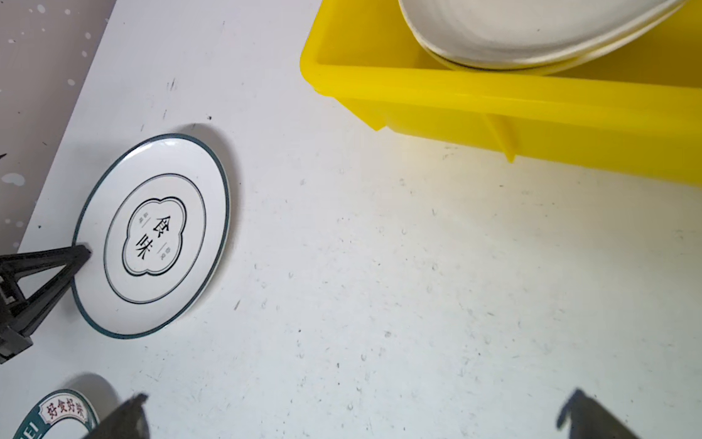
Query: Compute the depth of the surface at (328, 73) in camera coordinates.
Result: approx. 22.4 cm
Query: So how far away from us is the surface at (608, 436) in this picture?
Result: approx. 8.2 cm
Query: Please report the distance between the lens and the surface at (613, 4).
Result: approx. 17.4 cm
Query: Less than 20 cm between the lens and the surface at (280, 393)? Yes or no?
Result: no
